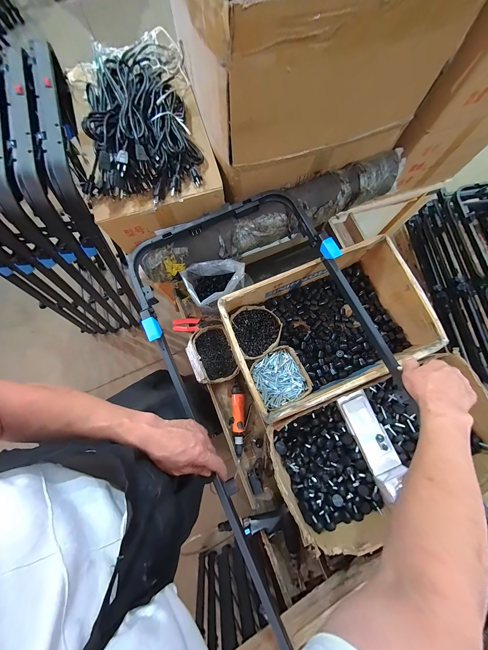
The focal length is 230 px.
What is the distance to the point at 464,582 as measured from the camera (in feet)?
0.684

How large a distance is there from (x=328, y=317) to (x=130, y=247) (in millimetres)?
662

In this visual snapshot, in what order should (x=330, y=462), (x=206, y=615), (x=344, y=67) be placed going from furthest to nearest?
(x=206, y=615) > (x=330, y=462) > (x=344, y=67)

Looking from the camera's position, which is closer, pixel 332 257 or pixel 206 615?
pixel 332 257

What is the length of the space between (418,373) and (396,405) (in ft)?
1.099

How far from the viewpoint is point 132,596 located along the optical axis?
0.212 metres

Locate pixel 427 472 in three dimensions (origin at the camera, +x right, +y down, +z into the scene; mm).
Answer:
(234, 188, 292)

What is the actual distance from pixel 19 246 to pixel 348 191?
37.50 inches

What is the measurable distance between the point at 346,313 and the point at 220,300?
17.04 inches

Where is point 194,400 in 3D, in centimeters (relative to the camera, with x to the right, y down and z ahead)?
(-24.8, 37.9, 115.2)

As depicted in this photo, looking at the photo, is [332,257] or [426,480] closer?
[426,480]

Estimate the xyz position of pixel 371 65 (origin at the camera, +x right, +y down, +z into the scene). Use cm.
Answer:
(24.9, -50.5, 44.6)

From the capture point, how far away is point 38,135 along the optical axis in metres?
0.506

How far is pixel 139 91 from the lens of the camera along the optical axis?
1.952ft

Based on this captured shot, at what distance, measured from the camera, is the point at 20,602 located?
0.168 metres

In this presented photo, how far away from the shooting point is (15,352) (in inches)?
57.32

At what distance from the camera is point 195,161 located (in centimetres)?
60.7

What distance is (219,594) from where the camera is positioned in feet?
3.229

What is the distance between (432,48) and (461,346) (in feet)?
4.197

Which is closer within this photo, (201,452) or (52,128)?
(201,452)

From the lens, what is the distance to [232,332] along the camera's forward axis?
60.0cm

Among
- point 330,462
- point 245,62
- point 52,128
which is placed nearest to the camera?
point 245,62

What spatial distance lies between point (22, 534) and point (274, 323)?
2.021 ft
